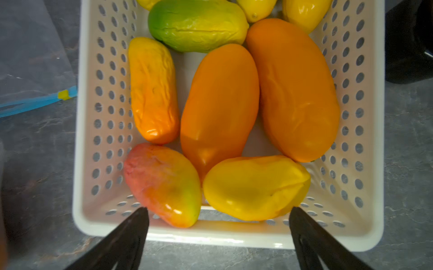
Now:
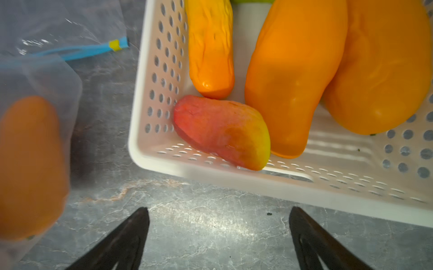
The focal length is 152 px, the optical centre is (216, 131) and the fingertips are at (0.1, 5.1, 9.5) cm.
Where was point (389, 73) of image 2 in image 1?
[303, 116]
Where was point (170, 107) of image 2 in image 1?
[123, 158]
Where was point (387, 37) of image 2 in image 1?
[296, 86]
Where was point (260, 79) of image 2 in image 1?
[192, 129]
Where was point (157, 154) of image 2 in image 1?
[105, 216]
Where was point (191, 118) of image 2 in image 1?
[129, 176]
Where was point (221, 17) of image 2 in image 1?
[159, 71]
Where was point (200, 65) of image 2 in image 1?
[141, 117]
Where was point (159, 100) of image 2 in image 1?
[106, 157]
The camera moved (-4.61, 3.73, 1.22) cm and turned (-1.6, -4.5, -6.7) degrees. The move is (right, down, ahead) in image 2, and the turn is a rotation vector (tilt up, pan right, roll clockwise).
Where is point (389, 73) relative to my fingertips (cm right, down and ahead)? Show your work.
Same point in image 1: (303, 116)
Lens distortion: small
Corrected for the turn = (303, 116) rotated by (1.6, 4.5, 6.7) degrees = (321, 122)
Shift in x = 321 - 389 = -68 px
Pixels from centre = 321 - 216 = 105 px
Depth = (focal length * move right - pixels from centre * move ahead) / shift = (152 * (-4.61) - 105 * 1.22) / (-68) = (-700.72 - 128.1) / (-68) = -828.82 / (-68) = 12.2 cm
Right of the camera ≈ 14.0 cm
Down from the camera ≈ -4.4 cm
Offset = (right, down, depth) - fingertips = (14.0, -4.4, 12.2) - (0.1, 5.1, 9.5) = (13.9, -9.5, 2.7) cm
Between the fingers? no
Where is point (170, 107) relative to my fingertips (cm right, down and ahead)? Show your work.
Same point in image 1: (123, 158)
Lens distortion: small, but non-square pixels can throw off triangulation
Depth ≈ 18.2 cm
Right of the camera ≈ -5.5 cm
Down from the camera ≈ -2.7 cm
Offset = (right, down, depth) - fingertips = (-5.5, -2.7, 18.2) - (0.1, 5.1, 9.5) = (-5.6, -7.8, 8.7) cm
Between the fingers? no
